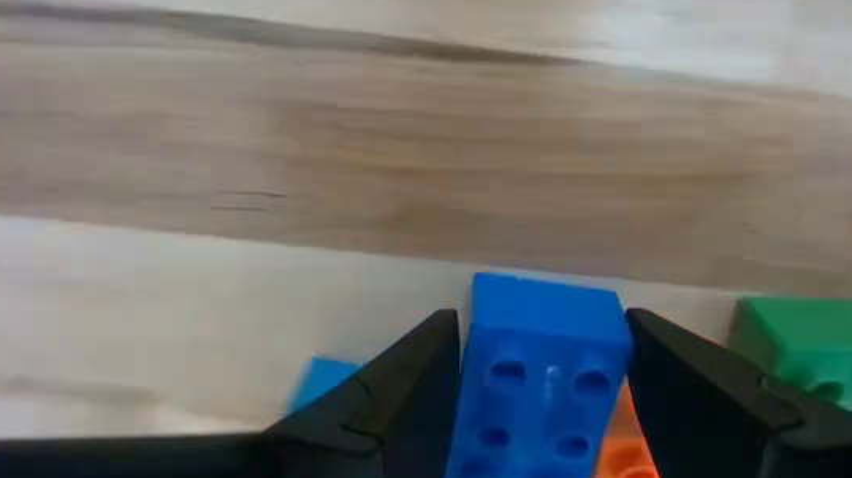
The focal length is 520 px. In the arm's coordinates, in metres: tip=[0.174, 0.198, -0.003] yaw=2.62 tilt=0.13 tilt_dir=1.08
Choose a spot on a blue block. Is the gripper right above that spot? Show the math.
Blue block: at (547, 350)
Where the gripper would land: (549, 328)
Gap right in the picture ≈ -0.002 m
Gap up in the picture ≈ 0.008 m (as if seen from straight overhead; perspective puts the point's pixel below the landing spot)
Picture right, in the arm's axes = (cos(yaw), sin(yaw)) = (cos(2.62), sin(2.62)) = (-0.867, 0.498)
Picture up, in the arm's axes = (-sin(yaw), cos(yaw)) = (-0.498, -0.867)
Move = gap right × picture right + gap up × picture up = -0.002 × (-0.867, 0.498) + 0.008 × (-0.498, -0.867) = (-0.002, -0.008) m
Goal = tip + move = (0.174, 0.198) + (-0.002, -0.008) = (0.172, 0.190) m
Distance to move = √((-0.002)² + (-0.008)²) = 0.008 m
Lined up (within 0.02 m)? 0.008 < 0.02, so yes
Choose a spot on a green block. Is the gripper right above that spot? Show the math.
Green block: at (835, 345)
Where the gripper would land: (549, 328)
Gap right in the picture ≈ 0.054 m
Gap up in the picture ≈ 0.004 m
Picture right, in the arm's axes = (cos(yaw), sin(yaw)) = (cos(2.62), sin(2.62)) = (-0.867, 0.498)
Picture up, in the arm's axes = (-sin(yaw), cos(yaw)) = (-0.498, -0.867)
Move = gap right × picture right + gap up × picture up = 0.054 × (-0.867, 0.498) + 0.004 × (-0.498, -0.867) = (-0.049, 0.023) m
Goal = tip + move = (0.174, 0.198) + (-0.049, 0.023) = (0.125, 0.221) m
Distance to move = √((-0.049)² + 0.023²) = 0.054 m
Lined up (within 0.02 m)? 0.054 ≥ 0.02, so no
